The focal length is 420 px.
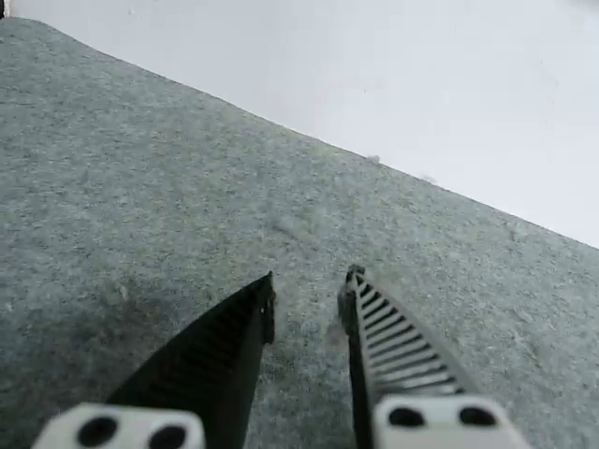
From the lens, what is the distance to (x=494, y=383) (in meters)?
0.27

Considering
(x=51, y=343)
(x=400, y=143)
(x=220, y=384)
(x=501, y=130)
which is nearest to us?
(x=220, y=384)

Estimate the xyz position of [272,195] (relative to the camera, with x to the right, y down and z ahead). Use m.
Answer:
(-0.022, -0.024, 0.355)

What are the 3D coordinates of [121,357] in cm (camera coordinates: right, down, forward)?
(-8.9, 6.7, 21.3)

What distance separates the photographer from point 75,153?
1.073 feet

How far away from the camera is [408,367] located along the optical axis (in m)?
0.09

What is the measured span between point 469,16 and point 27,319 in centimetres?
38.9

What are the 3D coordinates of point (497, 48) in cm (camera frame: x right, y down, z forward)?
(17.2, -15.3, 36.7)

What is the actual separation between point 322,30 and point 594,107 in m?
0.25

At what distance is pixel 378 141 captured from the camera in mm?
444

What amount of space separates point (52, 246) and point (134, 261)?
0.05 m

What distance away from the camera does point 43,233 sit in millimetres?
260

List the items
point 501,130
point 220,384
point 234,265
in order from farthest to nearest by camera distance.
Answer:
point 501,130 → point 234,265 → point 220,384

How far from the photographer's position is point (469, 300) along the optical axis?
320mm

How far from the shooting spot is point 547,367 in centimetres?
28.9

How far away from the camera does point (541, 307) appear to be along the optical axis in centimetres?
33.8

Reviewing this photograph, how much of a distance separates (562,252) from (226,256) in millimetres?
333

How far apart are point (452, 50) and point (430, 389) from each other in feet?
1.21

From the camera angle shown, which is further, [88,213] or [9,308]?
[88,213]

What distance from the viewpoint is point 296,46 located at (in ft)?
1.35

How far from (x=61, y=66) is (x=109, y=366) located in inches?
13.71

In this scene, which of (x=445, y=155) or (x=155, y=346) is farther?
(x=445, y=155)

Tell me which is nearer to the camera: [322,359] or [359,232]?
[322,359]
